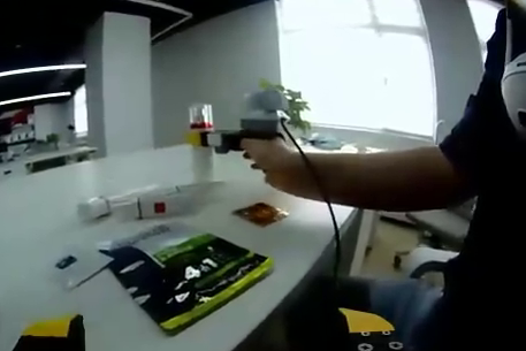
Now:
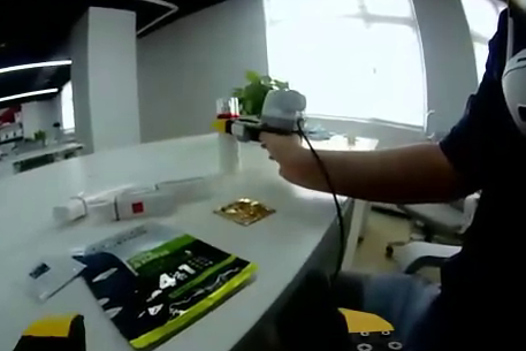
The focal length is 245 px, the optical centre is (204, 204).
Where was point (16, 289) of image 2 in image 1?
[43, 278]
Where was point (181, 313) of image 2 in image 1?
[206, 300]
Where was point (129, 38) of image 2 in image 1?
[143, 44]
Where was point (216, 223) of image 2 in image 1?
[235, 224]
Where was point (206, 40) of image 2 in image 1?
[220, 48]
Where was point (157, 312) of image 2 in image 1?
[183, 299]
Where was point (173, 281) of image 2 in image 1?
[198, 272]
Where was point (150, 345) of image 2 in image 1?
[179, 327]
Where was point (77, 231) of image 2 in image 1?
[102, 228]
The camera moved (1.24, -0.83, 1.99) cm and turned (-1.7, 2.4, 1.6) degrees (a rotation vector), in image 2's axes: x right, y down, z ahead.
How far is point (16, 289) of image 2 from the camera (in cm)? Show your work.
Match in image 1: (43, 278)
Lens distortion: too large to triangulate
Depth ≈ 17.0 cm
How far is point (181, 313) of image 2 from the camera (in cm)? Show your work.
Match in image 1: (206, 300)
Lens distortion: too large to triangulate
Depth ≈ 15.3 cm
